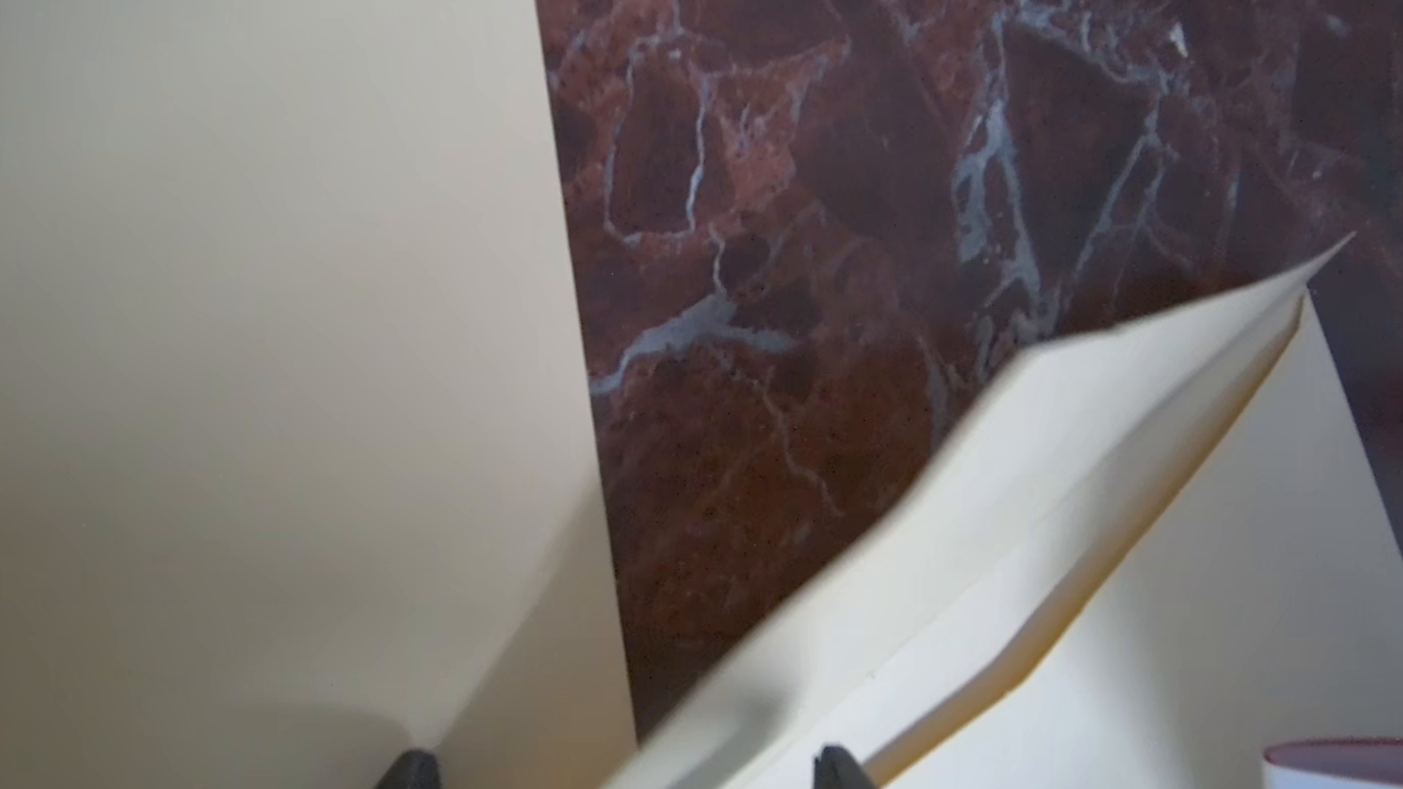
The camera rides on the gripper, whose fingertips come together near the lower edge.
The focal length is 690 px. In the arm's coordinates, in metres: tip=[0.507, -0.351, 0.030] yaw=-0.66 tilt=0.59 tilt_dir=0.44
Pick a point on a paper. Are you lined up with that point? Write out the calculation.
Paper: pixel (116, 283)
Where the gripper would land: (609, 747)
Error right in the image ≈ -0.066 m
Error up in the image ≈ 0.064 m
Image right, in the arm's axes = (cos(yaw), sin(yaw)) = (cos(-0.66), sin(-0.66)) = (0.790, -0.613)
Image up, in the arm's axes = (-sin(yaw), cos(yaw)) = (0.613, 0.790)
Move = error right × image right + error up × image up = -0.066 × (0.790, -0.613) + 0.064 × (0.613, 0.790) = (-0.013, 0.091) m
Target = tip + move = (0.507, -0.351) + (-0.013, 0.091) = (0.494, -0.260) m
Distance to move = √((-0.013)² + 0.091²) = 0.092 m
Lined up (within 0.02 m)? 0.092 ≥ 0.02, so no
